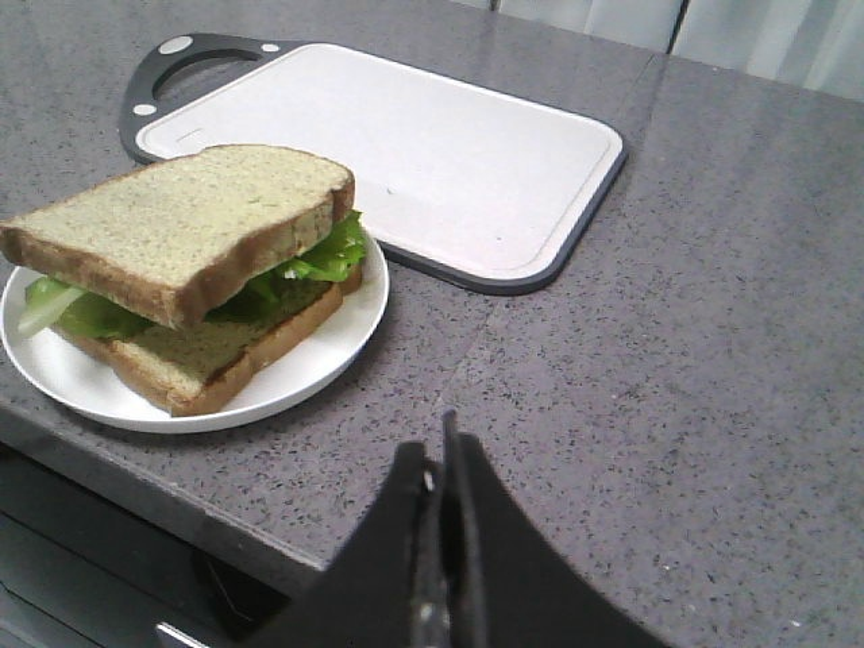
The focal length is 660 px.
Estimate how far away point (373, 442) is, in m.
0.298
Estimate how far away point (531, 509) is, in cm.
28.1
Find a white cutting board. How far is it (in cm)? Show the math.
Location: (481, 182)
Edges: (189, 103), (587, 220)
Size in the image = √((587 - 189)² + (220 - 103)²) = 415 px
Physical size ≈ 30.3 cm
Depth = focal length · physical size / size in the image = 660 · 30.3 / 415 = 48.2 cm
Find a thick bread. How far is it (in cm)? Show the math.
Location: (169, 236)
Edges: (69, 282), (352, 178)
Size in the image = √((352 - 69)² + (282 - 178)²) = 302 px
Physical size ≈ 13.5 cm
Depth = focal length · physical size / size in the image = 660 · 13.5 / 302 = 29.5 cm
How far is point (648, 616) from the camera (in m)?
0.252
